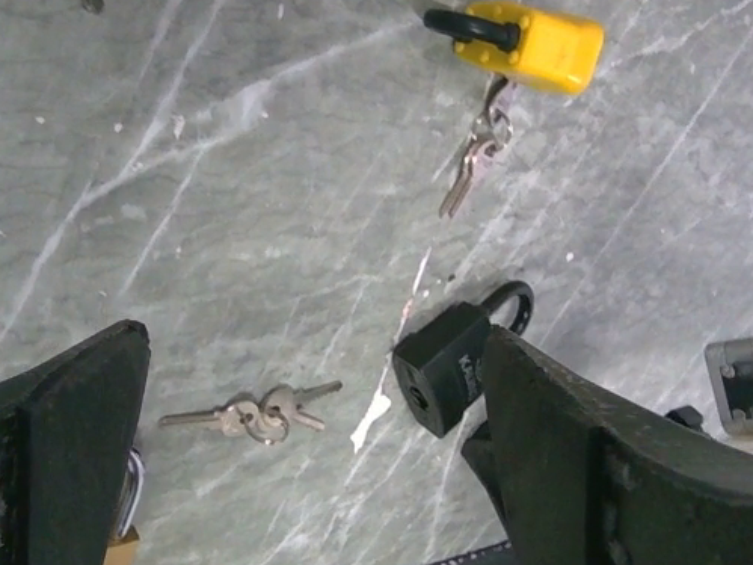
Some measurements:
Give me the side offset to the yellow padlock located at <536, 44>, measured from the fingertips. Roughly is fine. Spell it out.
right by seventy-five millimetres

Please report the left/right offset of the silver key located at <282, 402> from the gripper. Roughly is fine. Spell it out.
left by twenty-one millimetres

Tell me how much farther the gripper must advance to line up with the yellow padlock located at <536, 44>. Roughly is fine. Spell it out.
one hundred twenty-eight millimetres

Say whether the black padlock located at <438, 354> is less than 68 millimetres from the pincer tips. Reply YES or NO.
NO

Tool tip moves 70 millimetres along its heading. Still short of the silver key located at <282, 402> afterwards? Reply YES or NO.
NO

